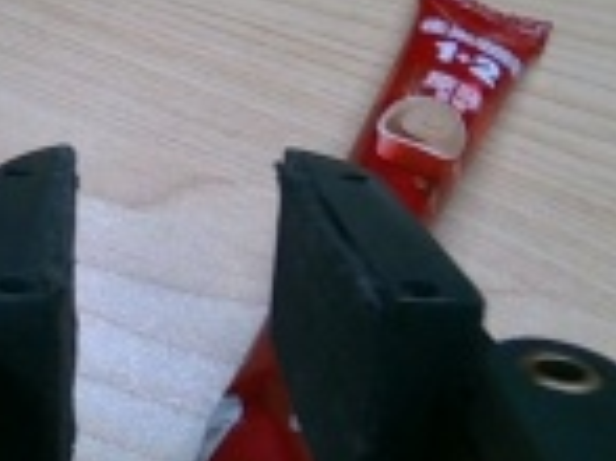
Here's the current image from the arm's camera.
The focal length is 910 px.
how far away is the loose stick located at x=421, y=115 from the camera in this shot
Report lengths in metres.

0.173

Checking: how far is the surface at x=433, y=64 from my camera right now (metres)?

0.183

Which is the far one, the surface at x=429, y=333 or the surface at x=39, y=60?

surface at x=39, y=60

Which lies at the greater depth: the surface at x=416, y=266 or the surface at x=253, y=437?

surface at x=253, y=437

